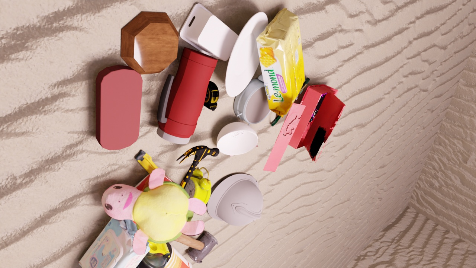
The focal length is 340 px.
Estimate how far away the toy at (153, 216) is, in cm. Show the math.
Opposite edges: (102, 197), (203, 227)
Physical span across the line of sight ≈ 24.2 cm
Apparent span = √((203 − 102)² + (227 − 197)²) = 105 px
Depth = focal length × physical span ÷ apparent span = 340 × 24.2 ÷ 105 = 78.4 cm
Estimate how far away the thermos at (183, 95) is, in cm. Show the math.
Opposite edges: (198, 52), (167, 140)
Physical span across the line of sight ≈ 20.4 cm
Apparent span = √((198 − 167)² + (140 − 52)²) = 93 px
Depth = focal length × physical span ÷ apparent span = 340 × 20.4 ÷ 93 = 74.6 cm
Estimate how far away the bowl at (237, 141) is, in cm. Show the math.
Opposite edges: (216, 138), (258, 138)
Physical span across the line of sight ≈ 11.4 cm
Apparent span = 258 − 216 = 42 px
Depth = focal length × physical span ÷ apparent span = 340 × 11.4 ÷ 42 = 92.3 cm
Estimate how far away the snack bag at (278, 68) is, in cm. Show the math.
Opposite edges: (275, 15), (287, 112)
Physical span across the line of sight ≈ 25.5 cm
Apparent span = √((287 − 275)² + (112 − 15)²) = 98 px
Depth = focal length × physical span ÷ apparent span = 340 × 25.5 ÷ 98 = 88.5 cm
